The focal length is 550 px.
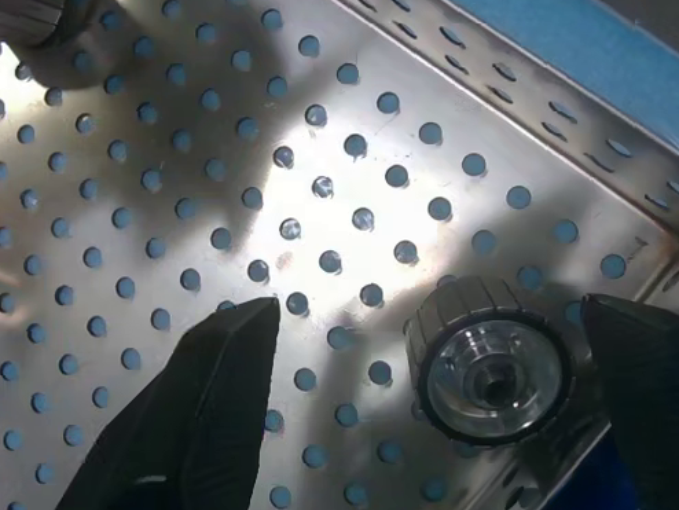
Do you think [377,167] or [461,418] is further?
[377,167]

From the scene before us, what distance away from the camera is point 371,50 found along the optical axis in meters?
0.17

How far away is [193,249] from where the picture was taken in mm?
176

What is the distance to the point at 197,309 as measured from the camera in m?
0.17

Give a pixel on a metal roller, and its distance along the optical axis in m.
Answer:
[488, 362], 0.120 m

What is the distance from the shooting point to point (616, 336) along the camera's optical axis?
9.0cm

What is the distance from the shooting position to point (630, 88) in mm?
147

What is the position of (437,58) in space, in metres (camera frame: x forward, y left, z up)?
(0.157, -0.029, 0.058)

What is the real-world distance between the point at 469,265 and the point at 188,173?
9.4 centimetres

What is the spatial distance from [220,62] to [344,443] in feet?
0.42

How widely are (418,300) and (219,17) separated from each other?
11.2 centimetres

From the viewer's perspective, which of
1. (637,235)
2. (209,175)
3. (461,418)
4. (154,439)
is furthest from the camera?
(209,175)

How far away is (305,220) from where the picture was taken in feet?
0.55

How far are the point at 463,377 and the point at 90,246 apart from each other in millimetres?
133

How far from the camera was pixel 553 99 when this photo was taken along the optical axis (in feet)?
0.42

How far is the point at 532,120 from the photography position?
0.15m

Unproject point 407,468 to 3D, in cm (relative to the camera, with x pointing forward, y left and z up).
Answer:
(16.0, -2.1, -6.5)

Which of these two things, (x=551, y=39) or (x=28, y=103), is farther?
(x=28, y=103)
